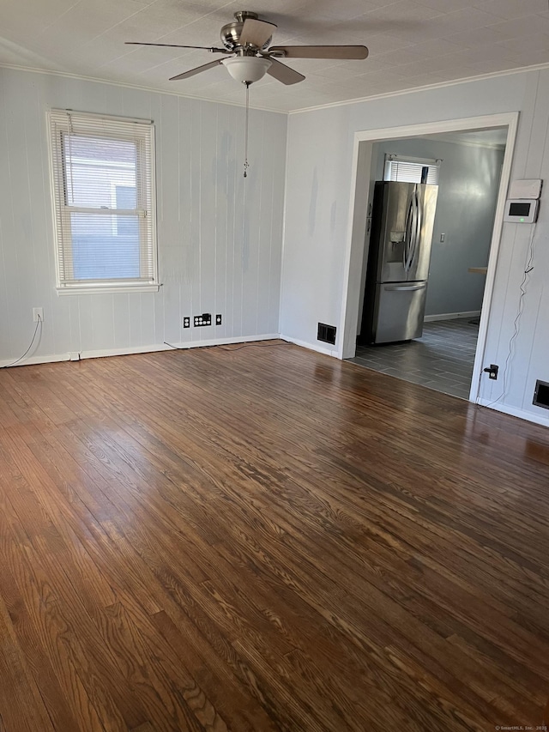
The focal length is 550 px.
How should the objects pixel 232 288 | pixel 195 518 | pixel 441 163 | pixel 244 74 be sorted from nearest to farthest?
1. pixel 195 518
2. pixel 244 74
3. pixel 232 288
4. pixel 441 163

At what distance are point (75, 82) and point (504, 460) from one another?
4571mm

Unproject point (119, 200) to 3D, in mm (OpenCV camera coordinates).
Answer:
(-1458, -1559, 5164)

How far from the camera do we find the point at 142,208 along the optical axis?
5.30 metres

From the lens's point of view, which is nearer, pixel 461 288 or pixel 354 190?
pixel 354 190

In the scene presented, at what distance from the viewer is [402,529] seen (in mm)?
2615

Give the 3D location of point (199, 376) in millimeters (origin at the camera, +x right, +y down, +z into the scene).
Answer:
(-676, 93, 4941)

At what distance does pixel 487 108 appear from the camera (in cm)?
408

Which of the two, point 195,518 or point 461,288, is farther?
point 461,288

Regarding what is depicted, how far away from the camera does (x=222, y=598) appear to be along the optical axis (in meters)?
2.10

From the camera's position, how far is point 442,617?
205cm

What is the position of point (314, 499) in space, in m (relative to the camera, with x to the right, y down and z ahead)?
(0.21, 0.70, 2.86)

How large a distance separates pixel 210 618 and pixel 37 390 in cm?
300

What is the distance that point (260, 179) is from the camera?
596cm

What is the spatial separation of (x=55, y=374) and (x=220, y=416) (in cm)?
177

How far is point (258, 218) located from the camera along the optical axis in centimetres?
605

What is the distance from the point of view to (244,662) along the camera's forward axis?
1.80 m

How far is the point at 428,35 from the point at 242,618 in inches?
129

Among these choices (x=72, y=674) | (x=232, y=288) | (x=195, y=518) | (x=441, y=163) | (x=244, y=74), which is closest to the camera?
(x=72, y=674)

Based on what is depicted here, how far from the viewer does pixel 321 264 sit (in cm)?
585

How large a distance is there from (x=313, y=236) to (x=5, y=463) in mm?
3909

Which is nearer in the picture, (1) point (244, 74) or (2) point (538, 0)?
(2) point (538, 0)

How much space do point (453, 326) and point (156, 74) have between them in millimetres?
5178
